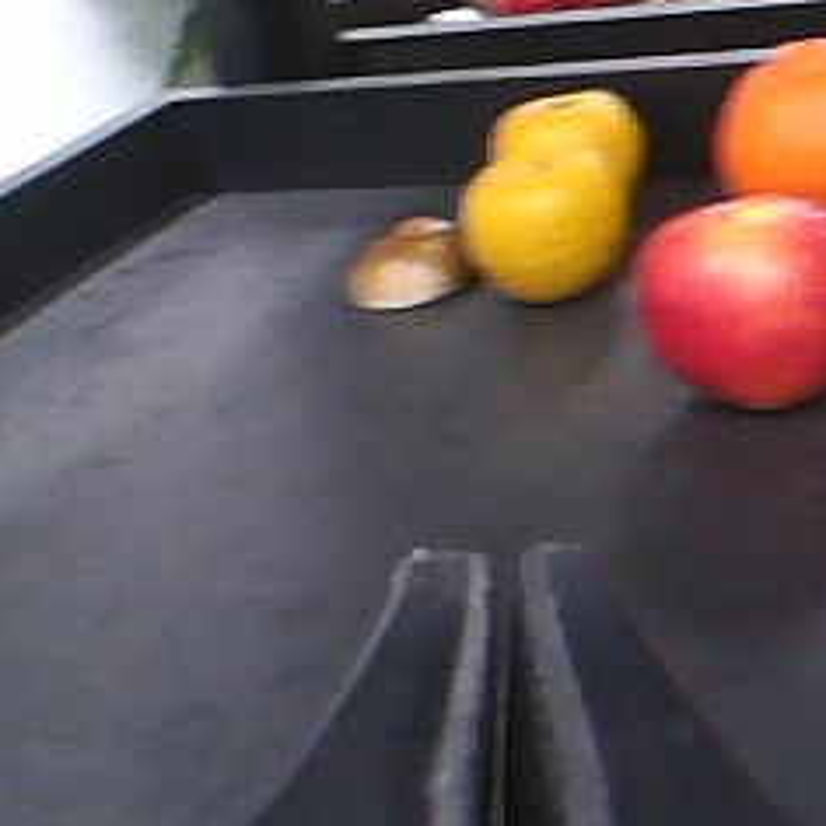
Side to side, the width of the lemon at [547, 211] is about 8.6 cm.
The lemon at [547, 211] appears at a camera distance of 86.0 cm.
